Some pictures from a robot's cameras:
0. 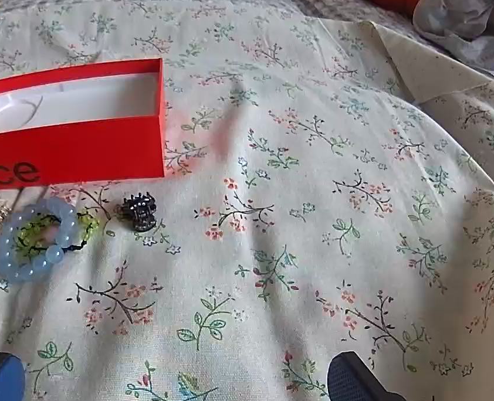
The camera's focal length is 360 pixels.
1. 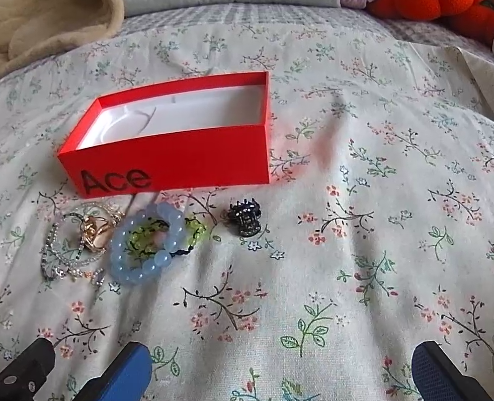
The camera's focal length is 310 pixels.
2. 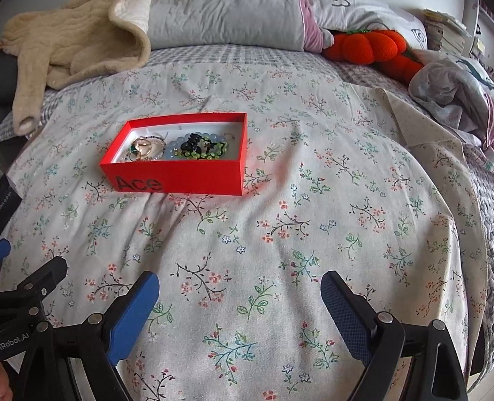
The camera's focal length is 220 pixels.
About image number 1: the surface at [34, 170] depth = 31 centimeters
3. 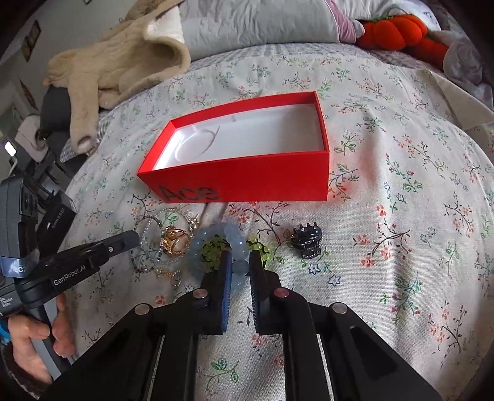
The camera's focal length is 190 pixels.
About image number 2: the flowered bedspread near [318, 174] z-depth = 28 centimeters
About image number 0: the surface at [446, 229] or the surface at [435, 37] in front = the surface at [446, 229]
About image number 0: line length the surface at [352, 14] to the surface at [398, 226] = 52 centimeters
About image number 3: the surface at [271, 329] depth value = 6 centimeters
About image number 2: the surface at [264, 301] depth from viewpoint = 18 centimeters
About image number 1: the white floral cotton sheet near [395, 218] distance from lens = 22 centimeters
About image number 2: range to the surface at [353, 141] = 33 centimeters
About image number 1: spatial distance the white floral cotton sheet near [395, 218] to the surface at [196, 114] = 19 centimeters
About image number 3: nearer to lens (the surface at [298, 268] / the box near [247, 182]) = the surface at [298, 268]
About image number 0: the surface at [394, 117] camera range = 39 centimeters
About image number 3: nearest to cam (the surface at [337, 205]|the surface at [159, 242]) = the surface at [337, 205]
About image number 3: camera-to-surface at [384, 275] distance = 11 centimeters
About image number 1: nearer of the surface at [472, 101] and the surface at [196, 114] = the surface at [196, 114]
